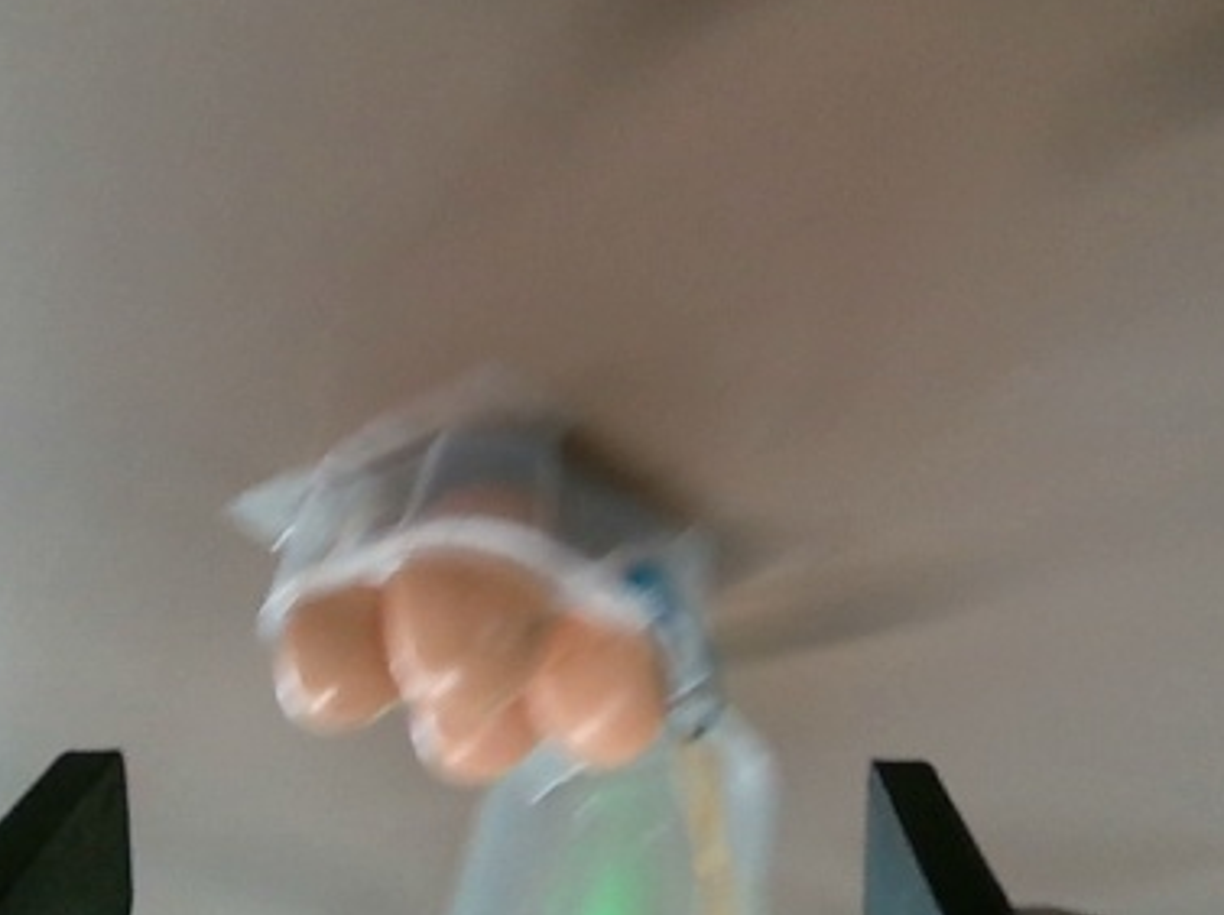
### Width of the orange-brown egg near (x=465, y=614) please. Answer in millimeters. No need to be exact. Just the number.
41

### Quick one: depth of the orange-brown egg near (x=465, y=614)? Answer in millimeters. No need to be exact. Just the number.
312

